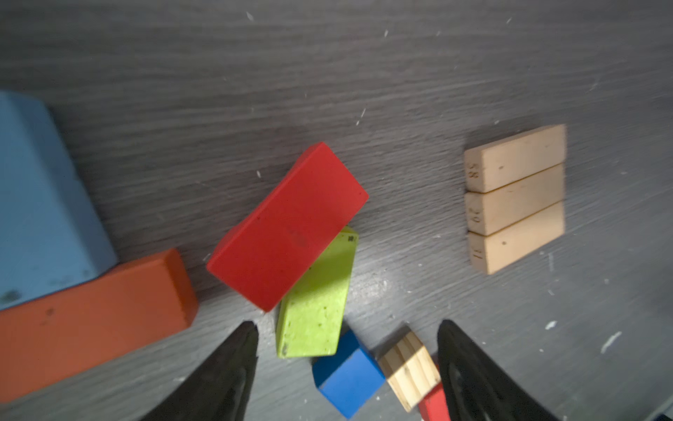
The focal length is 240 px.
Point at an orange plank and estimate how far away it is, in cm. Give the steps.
Pixel: (78, 328)
Edge pixels: (73, 287), (103, 362)
Apparent size = sqrt((103 - 73)^2 + (362 - 287)^2) = 81 px
Physical size ≈ 2.9 cm
Distance = focal length * physical size / apparent size = 240 * 2.9 / 81 = 8.6 cm
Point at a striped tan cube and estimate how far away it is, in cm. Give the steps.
Pixel: (407, 366)
Edge pixels: (389, 384), (431, 357)
Apparent size = sqrt((431 - 389)^2 + (384 - 357)^2) = 50 px
Physical size ≈ 2.9 cm
Distance = focal length * physical size / apparent size = 240 * 2.9 / 50 = 13.9 cm
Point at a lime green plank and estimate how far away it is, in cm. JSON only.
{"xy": [314, 303], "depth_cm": 11.4}
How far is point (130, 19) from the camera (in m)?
0.089
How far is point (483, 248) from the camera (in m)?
0.149
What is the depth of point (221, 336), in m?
0.115
